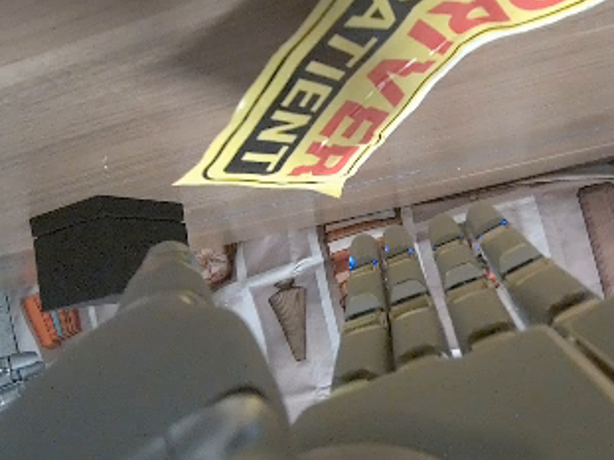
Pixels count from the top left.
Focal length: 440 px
Of the spot at pixel <492, 145> and the spot at pixel <28, 18>, nearest the camera position is the spot at pixel <28, 18>.
The 3D distance between the spot at pixel <328, 4> and the spot at pixel <583, 117> comes to 308mm.
Out of the spot at pixel <328, 4> and the spot at pixel <346, 76>, the one further from the camera is the spot at pixel <346, 76>.
A string stretched from the spot at pixel <28, 18> to the spot at pixel <451, 77> would measure 187mm.
The camera sees the spot at pixel <589, 12> at a depth of 189mm.
The spot at pixel <451, 77> has a depth from the camera of 238mm.
The depth of the spot at pixel <583, 117> is 353mm.
